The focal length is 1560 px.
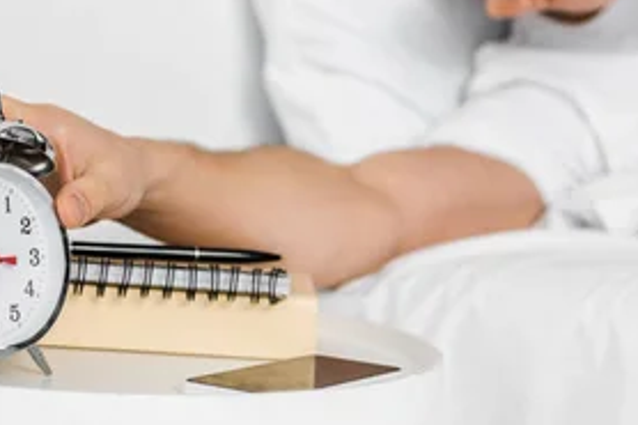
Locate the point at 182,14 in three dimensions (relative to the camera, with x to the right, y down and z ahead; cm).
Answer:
(-14, -20, 154)

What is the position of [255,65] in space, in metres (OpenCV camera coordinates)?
(-0.07, -0.15, 1.62)

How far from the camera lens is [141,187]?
3.53 feet

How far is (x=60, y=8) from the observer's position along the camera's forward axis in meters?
1.40

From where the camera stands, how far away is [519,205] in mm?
1510

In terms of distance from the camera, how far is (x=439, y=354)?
3.22 ft

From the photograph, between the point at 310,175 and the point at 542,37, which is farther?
the point at 542,37

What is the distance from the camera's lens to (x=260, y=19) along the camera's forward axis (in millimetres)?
1577

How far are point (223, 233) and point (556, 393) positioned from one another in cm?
29

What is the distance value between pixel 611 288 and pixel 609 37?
501 mm

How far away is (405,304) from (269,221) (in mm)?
129

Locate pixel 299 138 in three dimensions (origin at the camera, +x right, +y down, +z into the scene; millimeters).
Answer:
(-19, -73, 1539)

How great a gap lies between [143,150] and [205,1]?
49 cm

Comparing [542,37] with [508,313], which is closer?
[508,313]

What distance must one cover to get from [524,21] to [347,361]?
2.65 ft

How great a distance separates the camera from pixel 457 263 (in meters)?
1.32

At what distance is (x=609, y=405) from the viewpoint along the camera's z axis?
3.72 ft

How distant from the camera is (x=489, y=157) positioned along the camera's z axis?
152 cm

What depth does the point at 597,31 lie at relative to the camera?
1631 millimetres

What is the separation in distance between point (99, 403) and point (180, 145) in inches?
16.8

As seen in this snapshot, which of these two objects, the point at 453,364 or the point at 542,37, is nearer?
the point at 453,364
